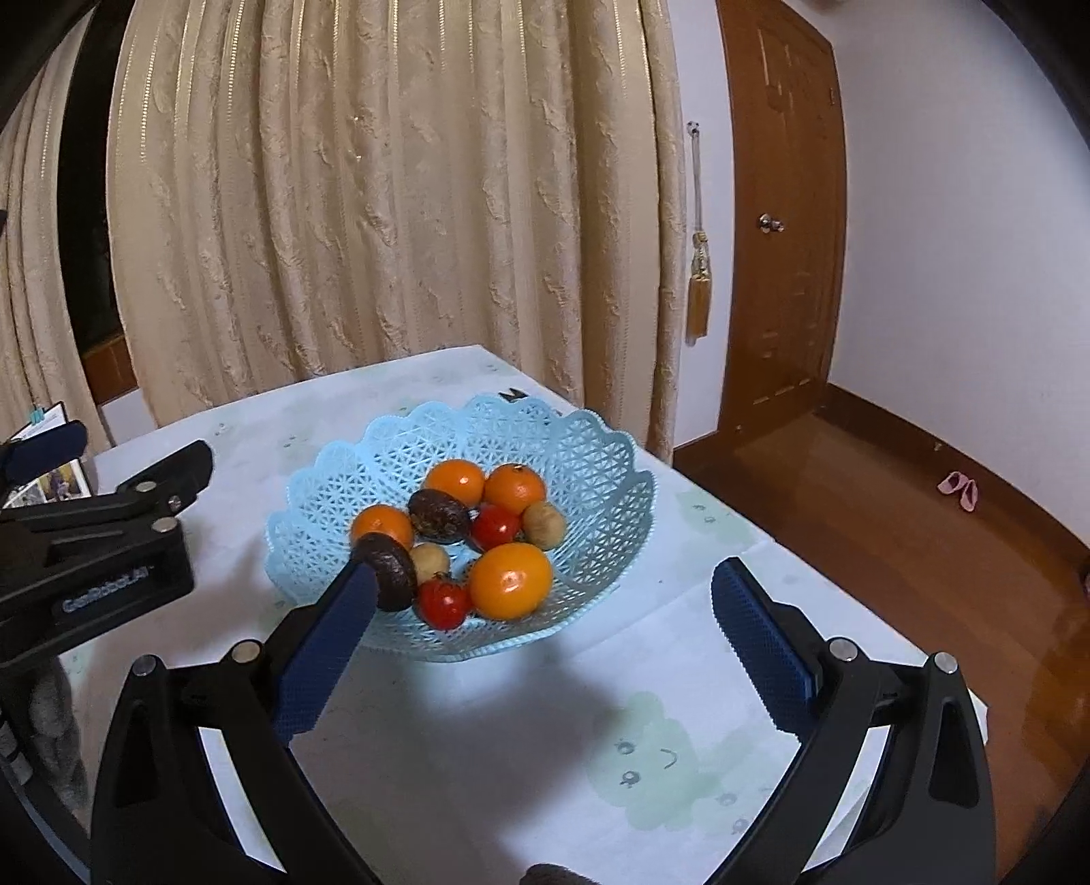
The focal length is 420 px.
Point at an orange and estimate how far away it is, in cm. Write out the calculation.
Location: (512, 576)
Opposite edges: (470, 594), (551, 567)
Span in pixels = sqrt((551 - 470)^2 + (594 - 567)^2) = 85 px
Physical span: about 4.0 cm
Distance = focal length * physical span / span in pixels = 420 * 4.0 / 85 = 19.8 cm
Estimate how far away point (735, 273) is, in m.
1.202
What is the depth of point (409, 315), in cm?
71.4
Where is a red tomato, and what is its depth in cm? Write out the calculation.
Location: (494, 527)
Opposite edges: (480, 549), (506, 510)
Span in pixels = sqrt((506 - 480)^2 + (549 - 510)^2) = 47 px
Physical span: about 2.7 cm
Distance = focal length * physical span / span in pixels = 420 * 2.7 / 47 = 24.1 cm
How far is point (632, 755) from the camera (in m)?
0.132
